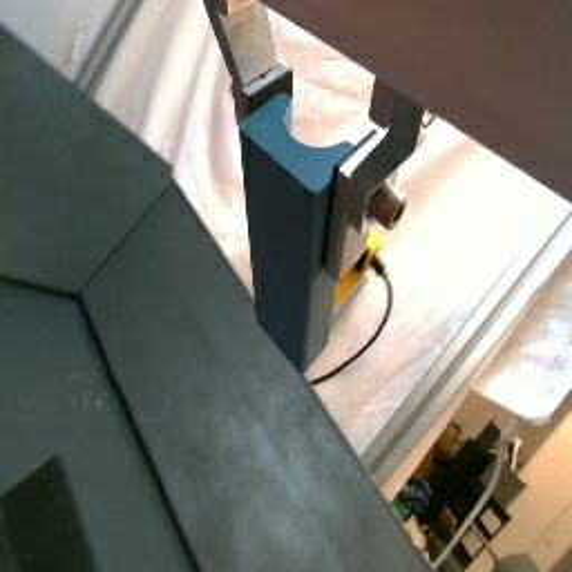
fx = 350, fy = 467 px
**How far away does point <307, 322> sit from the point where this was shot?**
The depth at point <307, 322> is 15.3 centimetres.

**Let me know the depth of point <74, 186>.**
The range from the camera to point <74, 186> is 45.6 centimetres.

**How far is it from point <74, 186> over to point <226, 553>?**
Point <226, 553> lies at a distance from point <74, 186> of about 38.6 centimetres.

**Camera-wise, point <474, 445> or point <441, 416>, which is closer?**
Comparing how far point <474, 445> and point <441, 416> are from the camera, the nearer is point <441, 416>.

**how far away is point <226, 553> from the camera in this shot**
The z-distance from the camera to point <226, 553> is 35.3 centimetres.

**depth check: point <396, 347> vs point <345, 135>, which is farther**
From the camera's viewpoint, the farther of point <396, 347> and point <345, 135> is point <345, 135>.

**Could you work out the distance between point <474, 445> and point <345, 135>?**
The vector from point <474, 445> to point <345, 135> has a length of 423.9 centimetres.

